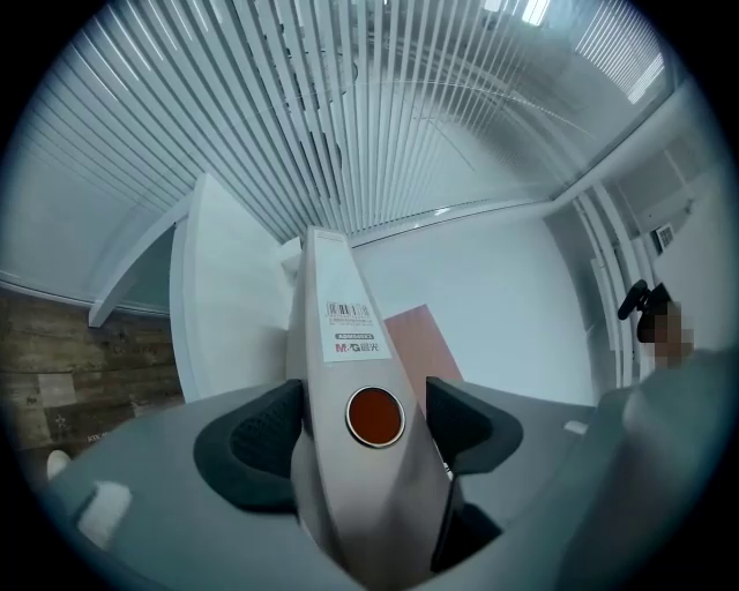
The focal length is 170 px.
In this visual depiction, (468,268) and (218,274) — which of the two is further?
(468,268)

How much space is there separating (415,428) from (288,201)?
0.487 m

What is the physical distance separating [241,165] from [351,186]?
0.877 ft

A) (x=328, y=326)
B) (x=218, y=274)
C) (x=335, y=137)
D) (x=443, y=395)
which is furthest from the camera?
(x=335, y=137)

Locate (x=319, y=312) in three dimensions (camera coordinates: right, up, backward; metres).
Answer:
(-0.032, -0.011, -0.102)

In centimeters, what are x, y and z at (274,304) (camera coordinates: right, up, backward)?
(-21.1, -2.3, -34.6)

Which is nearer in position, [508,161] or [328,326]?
[328,326]

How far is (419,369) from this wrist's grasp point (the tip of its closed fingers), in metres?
0.267

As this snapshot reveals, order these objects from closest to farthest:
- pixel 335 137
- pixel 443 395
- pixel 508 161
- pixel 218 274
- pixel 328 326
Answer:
pixel 443 395 < pixel 328 326 < pixel 218 274 < pixel 335 137 < pixel 508 161

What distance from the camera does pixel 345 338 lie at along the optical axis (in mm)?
97

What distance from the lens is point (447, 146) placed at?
353mm

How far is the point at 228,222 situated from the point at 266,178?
129mm

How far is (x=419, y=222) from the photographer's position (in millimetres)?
708

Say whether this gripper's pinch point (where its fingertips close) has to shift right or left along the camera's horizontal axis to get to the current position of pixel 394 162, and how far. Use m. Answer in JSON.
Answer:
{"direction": "right", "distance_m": 0.049}

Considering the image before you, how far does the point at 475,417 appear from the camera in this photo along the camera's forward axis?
49mm

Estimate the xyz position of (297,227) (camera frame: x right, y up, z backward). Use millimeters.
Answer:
(-228, 201, -490)

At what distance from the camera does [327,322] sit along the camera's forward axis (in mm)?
100

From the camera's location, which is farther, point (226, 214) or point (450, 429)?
point (226, 214)

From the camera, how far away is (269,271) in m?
0.365

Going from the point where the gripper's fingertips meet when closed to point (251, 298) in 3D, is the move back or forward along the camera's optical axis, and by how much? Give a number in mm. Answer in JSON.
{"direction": "forward", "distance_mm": 159}

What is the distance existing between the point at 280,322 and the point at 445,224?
783 millimetres

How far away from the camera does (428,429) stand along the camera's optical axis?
2.96 inches

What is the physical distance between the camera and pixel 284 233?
1.581ft

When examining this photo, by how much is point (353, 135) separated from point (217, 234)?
312mm

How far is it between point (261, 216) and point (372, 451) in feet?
1.640

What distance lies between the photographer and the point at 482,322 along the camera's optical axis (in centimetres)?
89.2

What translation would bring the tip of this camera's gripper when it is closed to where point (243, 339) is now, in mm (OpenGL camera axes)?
(-196, -15, -106)
